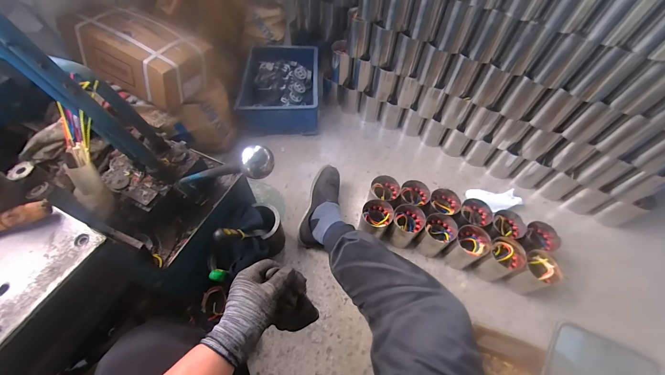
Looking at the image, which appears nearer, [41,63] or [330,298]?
[41,63]

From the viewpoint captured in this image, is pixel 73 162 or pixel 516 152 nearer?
pixel 73 162

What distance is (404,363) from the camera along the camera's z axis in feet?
1.428

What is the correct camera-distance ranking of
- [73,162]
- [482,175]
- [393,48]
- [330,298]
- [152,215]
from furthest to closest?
[482,175] > [393,48] > [330,298] > [152,215] > [73,162]

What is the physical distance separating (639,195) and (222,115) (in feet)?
4.310

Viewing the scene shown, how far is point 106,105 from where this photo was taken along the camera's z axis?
1.659ft

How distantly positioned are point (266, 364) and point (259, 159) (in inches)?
27.12

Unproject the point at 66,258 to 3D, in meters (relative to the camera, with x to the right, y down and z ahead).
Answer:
(-0.390, 0.103, 0.413)

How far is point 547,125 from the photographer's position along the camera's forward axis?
0.824 meters

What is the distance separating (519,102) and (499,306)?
1.924 feet

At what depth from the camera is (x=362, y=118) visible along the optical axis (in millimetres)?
1168

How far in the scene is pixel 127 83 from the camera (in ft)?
2.797

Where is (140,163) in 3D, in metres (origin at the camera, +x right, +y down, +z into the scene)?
(-0.385, -0.047, 0.563)

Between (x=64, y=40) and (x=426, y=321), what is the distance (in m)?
1.180

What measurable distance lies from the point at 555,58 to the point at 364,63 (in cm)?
53.9

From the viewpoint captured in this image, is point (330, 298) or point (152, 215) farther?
point (330, 298)

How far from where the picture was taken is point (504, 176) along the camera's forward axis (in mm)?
1028

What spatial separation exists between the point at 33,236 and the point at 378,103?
99.5cm

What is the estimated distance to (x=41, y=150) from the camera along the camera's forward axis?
57.2cm

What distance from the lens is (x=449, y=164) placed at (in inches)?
42.52

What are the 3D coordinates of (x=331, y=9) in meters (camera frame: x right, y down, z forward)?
(-0.005, -0.686, 1.087)

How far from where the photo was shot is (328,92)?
1166 millimetres

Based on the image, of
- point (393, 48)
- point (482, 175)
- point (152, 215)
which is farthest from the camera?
point (482, 175)
